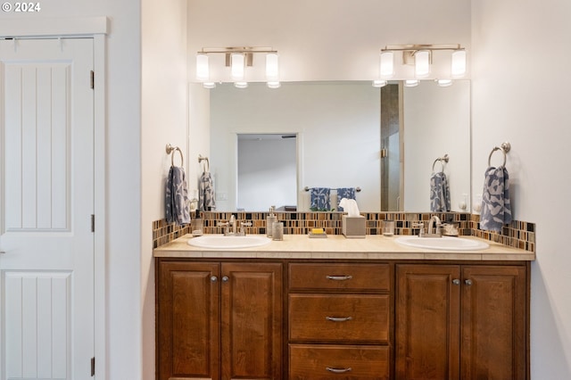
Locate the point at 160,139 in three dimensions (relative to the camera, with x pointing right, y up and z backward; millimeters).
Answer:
(-767, 308, -1935)

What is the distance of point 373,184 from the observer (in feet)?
7.79

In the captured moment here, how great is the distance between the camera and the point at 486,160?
2125mm

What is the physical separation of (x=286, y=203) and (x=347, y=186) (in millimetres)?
476

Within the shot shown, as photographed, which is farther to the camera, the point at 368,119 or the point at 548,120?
the point at 368,119

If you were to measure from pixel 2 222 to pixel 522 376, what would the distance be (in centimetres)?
294

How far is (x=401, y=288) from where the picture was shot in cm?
175

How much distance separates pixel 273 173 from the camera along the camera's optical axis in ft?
7.90

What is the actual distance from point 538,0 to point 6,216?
303 centimetres

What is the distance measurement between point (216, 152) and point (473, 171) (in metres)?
1.90

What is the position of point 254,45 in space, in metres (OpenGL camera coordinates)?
(-0.23, 1.08, -2.37)

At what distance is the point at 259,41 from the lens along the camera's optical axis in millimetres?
2375

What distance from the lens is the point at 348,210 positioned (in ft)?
7.44

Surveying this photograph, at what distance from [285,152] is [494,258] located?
1.48 metres

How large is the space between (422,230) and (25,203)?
2.44 metres

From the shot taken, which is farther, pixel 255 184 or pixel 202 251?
pixel 255 184

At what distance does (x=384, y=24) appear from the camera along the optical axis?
235cm

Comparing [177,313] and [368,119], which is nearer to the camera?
[177,313]

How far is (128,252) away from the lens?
1689 mm

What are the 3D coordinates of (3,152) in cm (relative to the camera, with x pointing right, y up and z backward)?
(-153, 20, -171)

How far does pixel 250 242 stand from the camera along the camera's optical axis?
6.84ft
